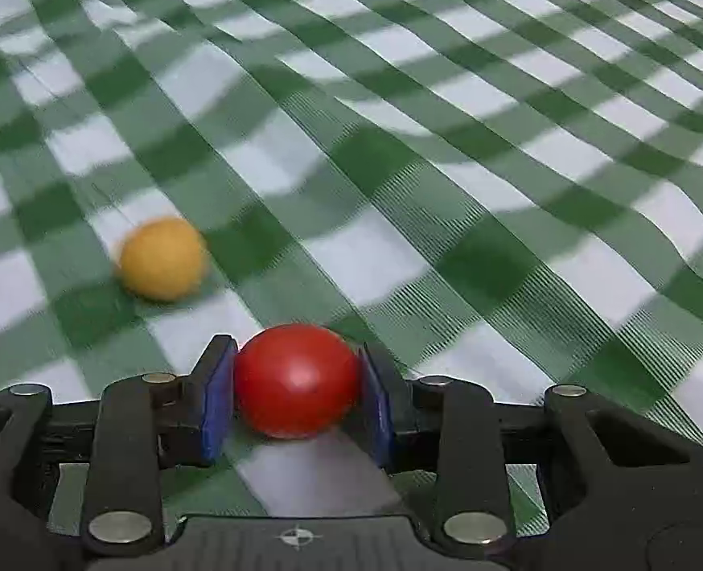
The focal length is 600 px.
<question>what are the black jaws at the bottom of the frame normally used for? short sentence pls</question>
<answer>They are used to grip and pick up objects.</answer>
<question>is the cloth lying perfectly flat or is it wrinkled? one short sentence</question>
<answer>The cloth is wrinkled, with some folds and ripples in it.</answer>
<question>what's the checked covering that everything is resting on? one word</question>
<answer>Tablecloth</answer>
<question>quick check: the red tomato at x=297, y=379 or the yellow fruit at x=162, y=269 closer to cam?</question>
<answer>the red tomato</answer>
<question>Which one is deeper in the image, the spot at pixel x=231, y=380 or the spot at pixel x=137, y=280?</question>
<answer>the spot at pixel x=137, y=280</answer>
